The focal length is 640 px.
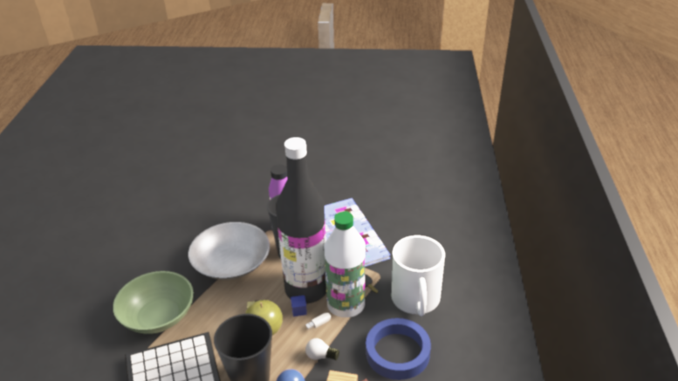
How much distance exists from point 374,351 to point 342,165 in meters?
0.522

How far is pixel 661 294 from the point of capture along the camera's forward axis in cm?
83.3

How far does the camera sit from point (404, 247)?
1.078 meters

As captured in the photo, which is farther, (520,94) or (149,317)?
(520,94)

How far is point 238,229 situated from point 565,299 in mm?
629

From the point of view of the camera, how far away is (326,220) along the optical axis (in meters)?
1.247

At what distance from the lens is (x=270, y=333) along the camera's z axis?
36.22 inches

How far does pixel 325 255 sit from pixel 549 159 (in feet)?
1.949

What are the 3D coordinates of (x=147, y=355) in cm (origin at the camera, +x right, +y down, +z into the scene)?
(-29.4, 25.3, 99.6)

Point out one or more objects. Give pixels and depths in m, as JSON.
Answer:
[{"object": "bulb", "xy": [320, 350], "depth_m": 0.984}, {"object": "bowl", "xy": [154, 302], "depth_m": 1.099}, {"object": "bottle", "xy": [301, 228], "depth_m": 0.987}]

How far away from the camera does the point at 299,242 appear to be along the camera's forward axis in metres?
1.005

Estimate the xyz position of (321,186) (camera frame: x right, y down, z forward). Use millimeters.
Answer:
(-36, -9, 1350)

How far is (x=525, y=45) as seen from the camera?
1593 millimetres

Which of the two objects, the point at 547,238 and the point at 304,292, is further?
the point at 547,238

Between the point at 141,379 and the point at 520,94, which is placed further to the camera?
the point at 520,94

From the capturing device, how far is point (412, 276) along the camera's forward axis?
1019mm

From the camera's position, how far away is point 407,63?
69.93 inches

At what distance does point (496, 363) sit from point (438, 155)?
1.833 ft
